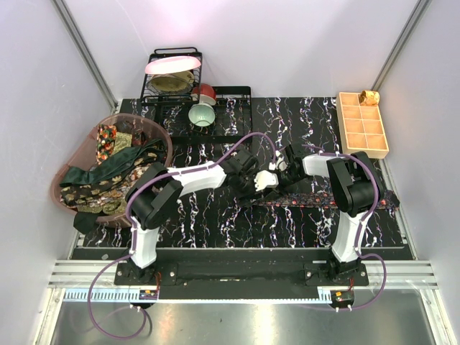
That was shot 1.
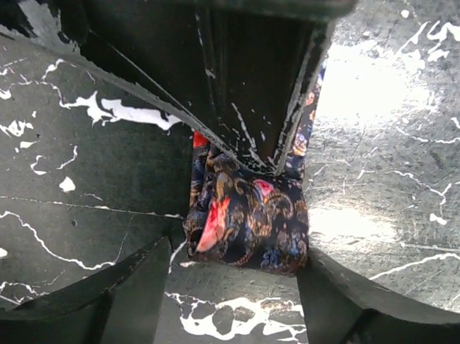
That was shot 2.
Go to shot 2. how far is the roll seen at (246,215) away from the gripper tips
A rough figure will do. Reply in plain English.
4 centimetres in a straight line.
